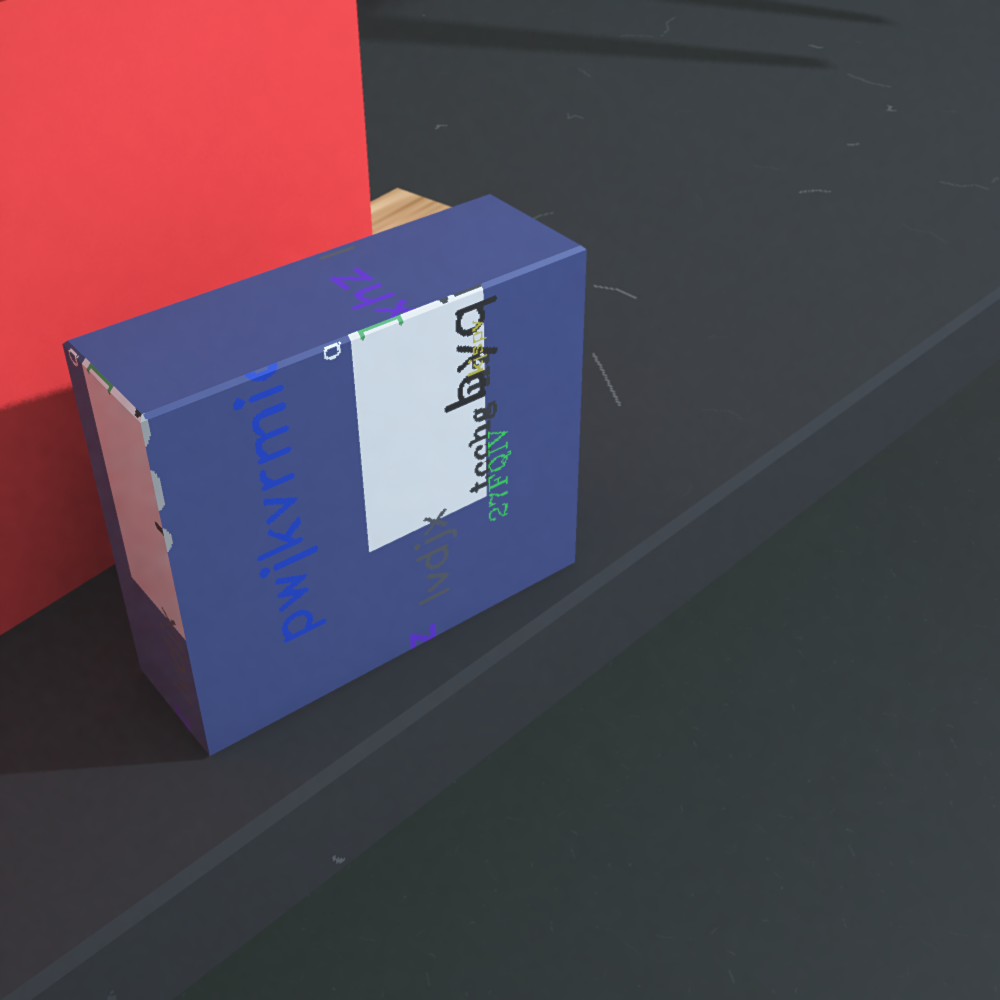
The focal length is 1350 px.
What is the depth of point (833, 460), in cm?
35.6
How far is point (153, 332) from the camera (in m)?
0.226
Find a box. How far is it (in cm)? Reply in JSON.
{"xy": [337, 457], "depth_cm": 23.6}
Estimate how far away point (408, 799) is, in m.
0.275
